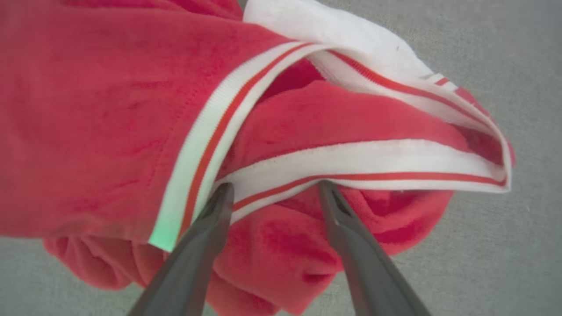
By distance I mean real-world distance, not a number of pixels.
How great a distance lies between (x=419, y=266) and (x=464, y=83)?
0.131 metres

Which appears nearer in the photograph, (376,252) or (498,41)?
(376,252)

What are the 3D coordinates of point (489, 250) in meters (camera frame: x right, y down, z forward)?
(0.150, 0.072, 0.145)

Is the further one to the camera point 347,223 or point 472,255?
point 472,255

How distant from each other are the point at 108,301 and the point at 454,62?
10.96 inches

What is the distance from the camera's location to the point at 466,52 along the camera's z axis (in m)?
0.146

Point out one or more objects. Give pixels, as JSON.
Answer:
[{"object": "bunched garment", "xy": [307, 123]}]

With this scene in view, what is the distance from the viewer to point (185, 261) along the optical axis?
2.43 inches

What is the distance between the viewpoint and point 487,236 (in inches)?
5.68

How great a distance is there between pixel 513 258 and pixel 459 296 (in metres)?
0.051

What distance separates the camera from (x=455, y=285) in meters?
0.144

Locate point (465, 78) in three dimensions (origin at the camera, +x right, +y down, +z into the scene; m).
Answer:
(0.130, -0.051, 0.145)

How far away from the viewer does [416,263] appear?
0.462 ft

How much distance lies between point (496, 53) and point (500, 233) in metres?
0.132

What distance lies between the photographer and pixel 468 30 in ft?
0.486

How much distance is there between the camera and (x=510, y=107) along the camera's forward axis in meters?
0.148

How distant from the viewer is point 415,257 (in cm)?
14.1
